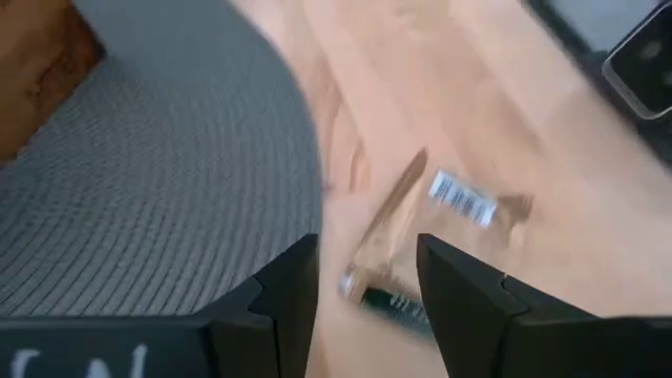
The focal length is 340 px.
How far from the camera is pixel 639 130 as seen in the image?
0.184 metres

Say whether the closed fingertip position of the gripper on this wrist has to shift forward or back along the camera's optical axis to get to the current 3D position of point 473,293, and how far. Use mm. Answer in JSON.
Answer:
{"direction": "back", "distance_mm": 39}

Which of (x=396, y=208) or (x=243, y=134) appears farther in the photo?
(x=243, y=134)

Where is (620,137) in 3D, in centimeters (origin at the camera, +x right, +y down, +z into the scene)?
(15.4, -3.0, 18.4)

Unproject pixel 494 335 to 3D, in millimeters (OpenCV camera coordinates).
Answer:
(29, 27, 64)

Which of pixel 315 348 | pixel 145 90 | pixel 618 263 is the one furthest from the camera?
pixel 145 90

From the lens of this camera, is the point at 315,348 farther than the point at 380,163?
No

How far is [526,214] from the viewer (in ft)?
0.523

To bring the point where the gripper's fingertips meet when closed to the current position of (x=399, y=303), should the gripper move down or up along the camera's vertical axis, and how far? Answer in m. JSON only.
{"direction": "down", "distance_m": 0.025}

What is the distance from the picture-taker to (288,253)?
0.089 metres

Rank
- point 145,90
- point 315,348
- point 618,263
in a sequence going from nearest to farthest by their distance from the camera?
point 315,348 → point 618,263 → point 145,90

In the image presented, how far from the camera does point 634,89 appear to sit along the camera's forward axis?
0.178 metres

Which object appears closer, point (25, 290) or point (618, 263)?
point (25, 290)

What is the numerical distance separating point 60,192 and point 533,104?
0.244 meters

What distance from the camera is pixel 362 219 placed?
154 mm

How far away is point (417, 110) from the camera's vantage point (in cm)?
18.4

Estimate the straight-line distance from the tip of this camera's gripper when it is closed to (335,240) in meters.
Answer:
0.040

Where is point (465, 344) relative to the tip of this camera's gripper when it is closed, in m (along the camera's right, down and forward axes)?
(0.018, 0.015, -0.035)

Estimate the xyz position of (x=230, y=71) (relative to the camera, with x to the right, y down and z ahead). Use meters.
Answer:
(-0.060, -0.067, 0.188)

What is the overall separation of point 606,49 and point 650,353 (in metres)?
0.246

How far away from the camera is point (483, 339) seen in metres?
0.067

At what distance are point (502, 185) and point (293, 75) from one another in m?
0.125

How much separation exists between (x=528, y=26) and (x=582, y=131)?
0.281 feet

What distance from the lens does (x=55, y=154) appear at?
0.159m

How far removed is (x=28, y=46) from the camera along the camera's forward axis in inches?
5.91

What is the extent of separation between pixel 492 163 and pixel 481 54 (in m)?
0.080

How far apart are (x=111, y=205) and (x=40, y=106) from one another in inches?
2.58
